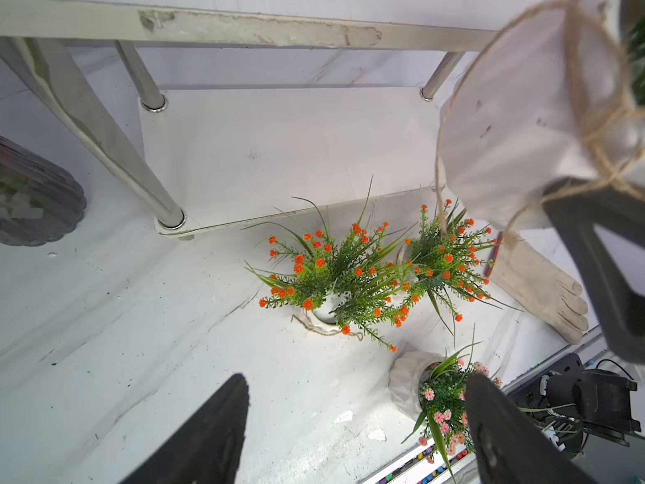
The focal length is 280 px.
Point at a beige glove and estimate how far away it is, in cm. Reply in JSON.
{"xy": [527, 275], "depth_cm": 58.4}
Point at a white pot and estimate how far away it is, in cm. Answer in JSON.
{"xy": [411, 364], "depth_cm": 40.5}
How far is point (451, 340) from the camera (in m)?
0.50
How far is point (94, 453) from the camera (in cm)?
31.5
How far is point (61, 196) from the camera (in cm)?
33.1
